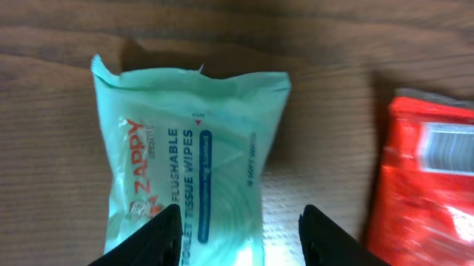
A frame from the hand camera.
To line the teal wipes pack up vertically with the red packet at (422, 222) in the picture, must the teal wipes pack slide to the right?
Answer:
yes
A caption banner slides in from one edge of the photo. From which edge, bottom or top, must it come to cover the red packet at (422, 222) before the teal wipes pack?
Answer:
bottom
If motion from the red packet at (422, 222)'s position to the teal wipes pack's position continued one more equal step, would it end up to the right or left of the teal wipes pack?
Answer:
left
